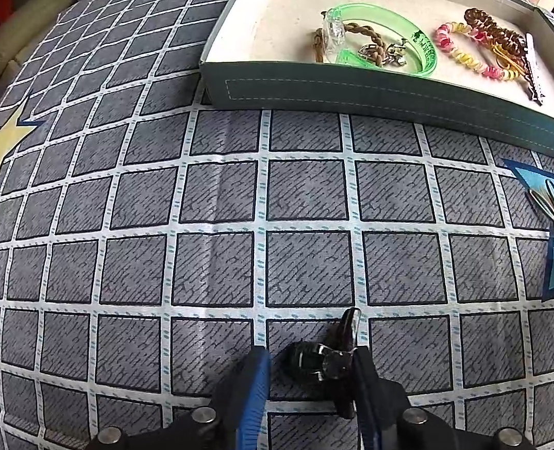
In this photo, does the spot at (227,221) lie less than 300 mm from the point the shot was taken from?
1. Yes
2. No
1. Yes
So how much further back is the spot at (95,221) than the spot at (427,388), then?
1. 81 mm
2. 27 mm
3. 47 mm
3. 47 mm
The spot at (139,397) is how far from the camera?
1. 45 mm
2. 28 mm
3. 73 mm
4. 117 mm
4. 117 mm
